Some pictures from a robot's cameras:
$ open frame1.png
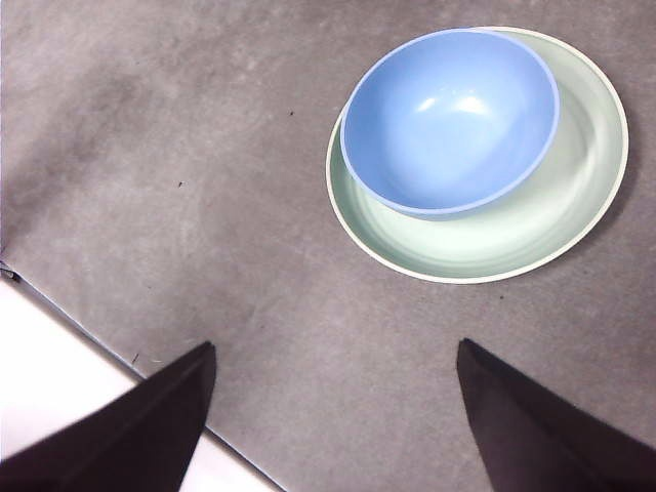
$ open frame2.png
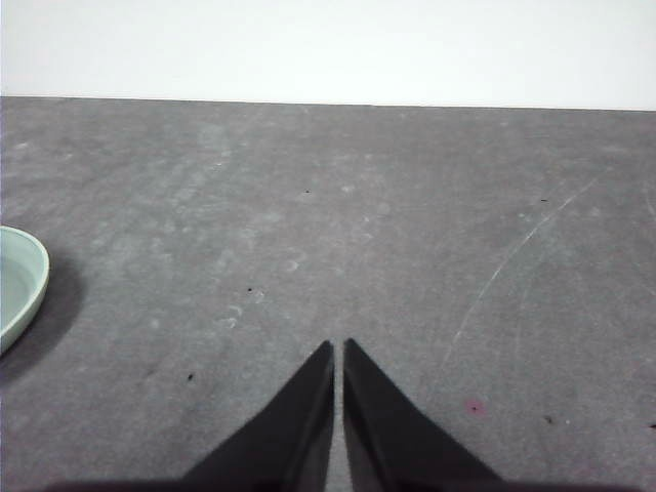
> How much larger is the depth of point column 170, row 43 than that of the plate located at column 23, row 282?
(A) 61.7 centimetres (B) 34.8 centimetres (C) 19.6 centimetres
B
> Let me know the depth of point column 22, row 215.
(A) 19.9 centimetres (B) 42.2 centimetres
B
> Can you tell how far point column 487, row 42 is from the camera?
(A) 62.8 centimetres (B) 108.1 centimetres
A
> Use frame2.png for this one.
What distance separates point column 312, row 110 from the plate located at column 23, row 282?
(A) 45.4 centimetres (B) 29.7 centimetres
A
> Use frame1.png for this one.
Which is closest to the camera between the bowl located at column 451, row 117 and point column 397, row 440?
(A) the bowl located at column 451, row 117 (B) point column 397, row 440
B
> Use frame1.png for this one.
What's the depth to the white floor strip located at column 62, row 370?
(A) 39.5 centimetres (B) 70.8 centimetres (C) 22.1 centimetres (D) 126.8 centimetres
A
